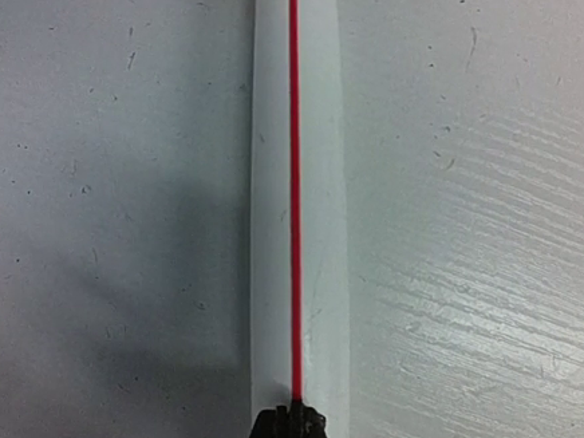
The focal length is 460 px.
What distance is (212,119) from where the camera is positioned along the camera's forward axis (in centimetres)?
13.9

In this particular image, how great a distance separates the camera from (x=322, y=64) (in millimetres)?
138

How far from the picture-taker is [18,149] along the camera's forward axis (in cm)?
14.6

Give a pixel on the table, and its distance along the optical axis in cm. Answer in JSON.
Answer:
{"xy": [545, 216], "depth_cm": 12.3}

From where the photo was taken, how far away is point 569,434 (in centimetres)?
11.1

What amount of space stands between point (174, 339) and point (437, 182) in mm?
90

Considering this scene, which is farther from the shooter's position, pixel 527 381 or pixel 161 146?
pixel 161 146

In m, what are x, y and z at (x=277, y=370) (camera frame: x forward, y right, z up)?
(0.125, -0.004, -0.043)

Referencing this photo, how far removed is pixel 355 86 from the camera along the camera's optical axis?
0.446 feet

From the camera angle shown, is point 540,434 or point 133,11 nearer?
point 540,434

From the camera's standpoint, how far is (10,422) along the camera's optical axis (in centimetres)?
13.0

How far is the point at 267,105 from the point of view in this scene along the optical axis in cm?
13.8

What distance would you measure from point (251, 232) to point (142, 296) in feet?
0.128

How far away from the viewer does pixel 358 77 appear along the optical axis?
0.136 m

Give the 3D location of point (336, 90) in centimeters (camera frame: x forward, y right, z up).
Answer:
(13.6, 1.4, 4.0)

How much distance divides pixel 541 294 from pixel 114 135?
14.3cm

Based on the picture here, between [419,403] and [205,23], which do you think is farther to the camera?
[205,23]

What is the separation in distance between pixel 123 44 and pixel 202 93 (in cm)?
3.9

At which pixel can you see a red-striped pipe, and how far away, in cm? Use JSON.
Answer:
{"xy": [294, 148], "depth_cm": 13.5}
